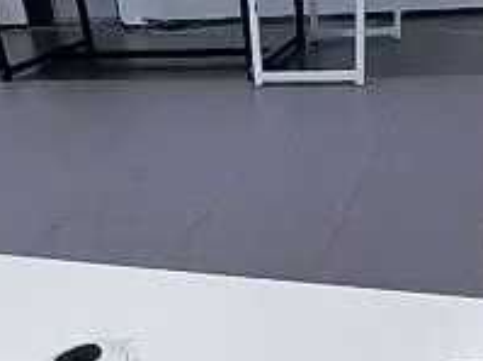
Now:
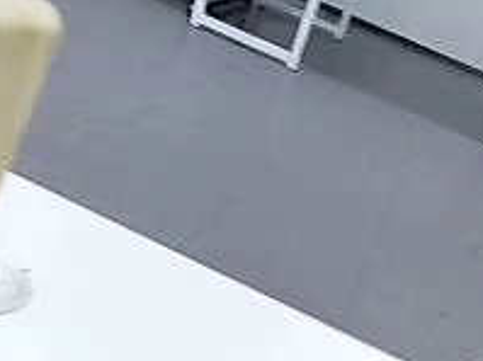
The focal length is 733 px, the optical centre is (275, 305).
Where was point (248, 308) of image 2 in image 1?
[345, 306]
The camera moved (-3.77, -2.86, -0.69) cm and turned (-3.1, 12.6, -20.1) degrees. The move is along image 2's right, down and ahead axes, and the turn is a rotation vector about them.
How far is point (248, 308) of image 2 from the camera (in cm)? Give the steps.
Same point in image 1: (345, 306)
Lens distortion: small
With the camera's turn undone = (345, 306) rotated by (3.1, -12.6, 20.1) degrees = (189, 263)
Parallax in x = 189 - 248 = -59 px
Pixels from centre = 189 - 275 = -86 px
Depth = (focal length * move right - pixels from centre * move ahead) / parallax = (733 * (-3.77) - (-86) * (-0.69)) / (-59) = (-2763.41 - 59.34) / (-59) = -2822.75 / (-59) = 47.8 cm
